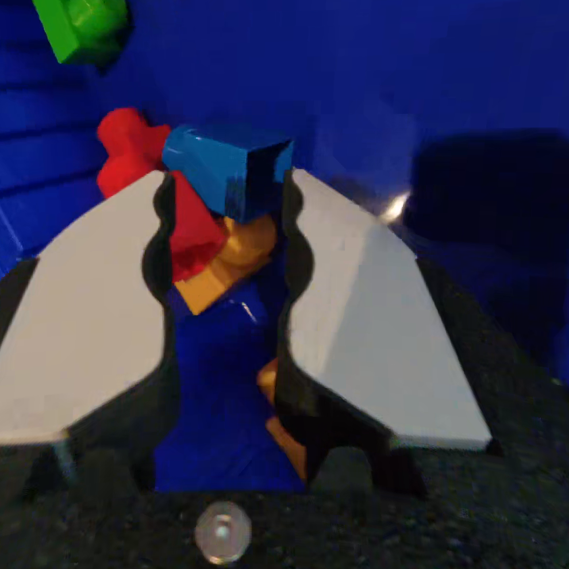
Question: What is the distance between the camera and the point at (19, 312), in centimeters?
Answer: Approximately 7.7 centimeters

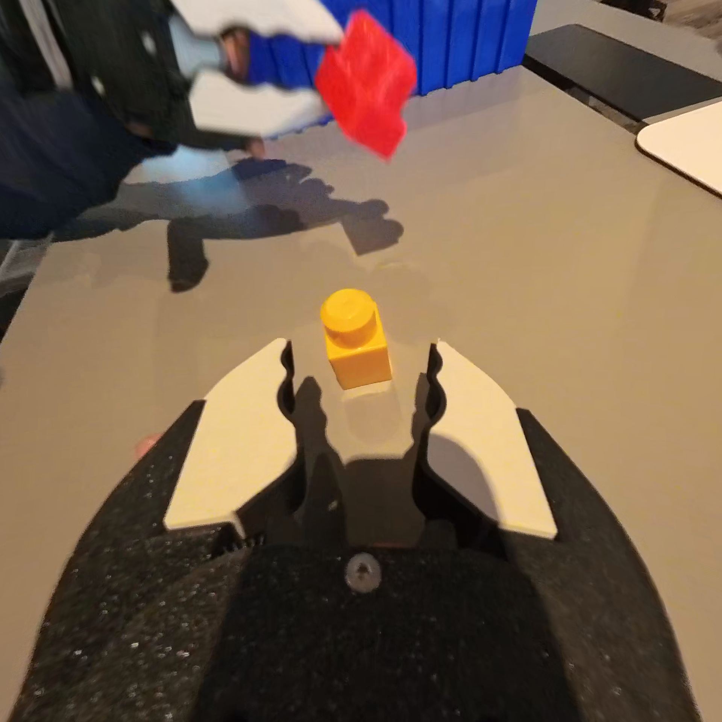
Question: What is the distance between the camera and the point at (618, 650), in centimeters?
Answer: Approximately 4.6 centimeters

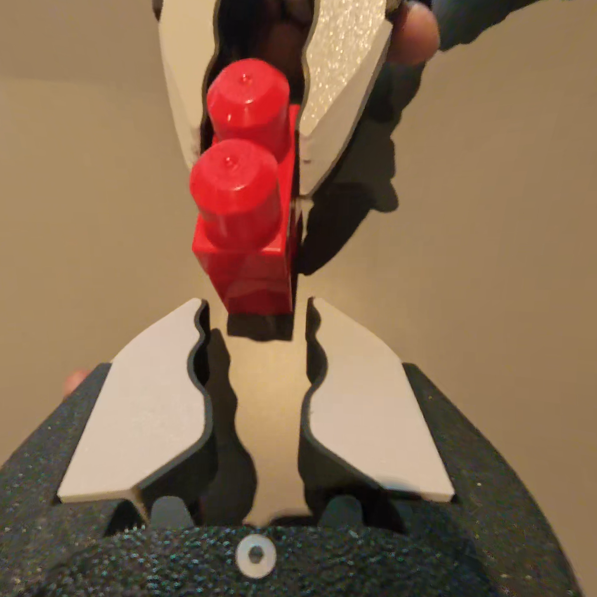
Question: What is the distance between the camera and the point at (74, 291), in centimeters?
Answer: Approximately 16.4 centimeters

